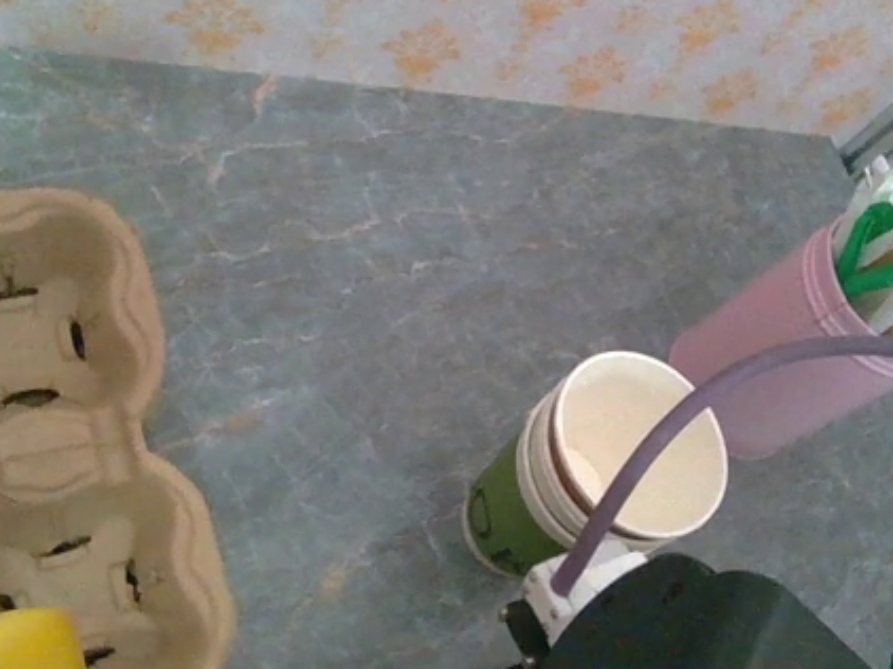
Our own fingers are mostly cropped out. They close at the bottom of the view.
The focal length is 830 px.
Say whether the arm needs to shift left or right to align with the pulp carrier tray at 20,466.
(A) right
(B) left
(B)

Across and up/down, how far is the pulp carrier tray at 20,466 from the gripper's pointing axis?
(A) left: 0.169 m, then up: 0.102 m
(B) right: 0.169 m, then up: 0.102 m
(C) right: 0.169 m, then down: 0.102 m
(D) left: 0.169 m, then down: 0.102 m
(D)

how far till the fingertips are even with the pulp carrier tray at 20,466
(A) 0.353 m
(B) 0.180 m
(B)

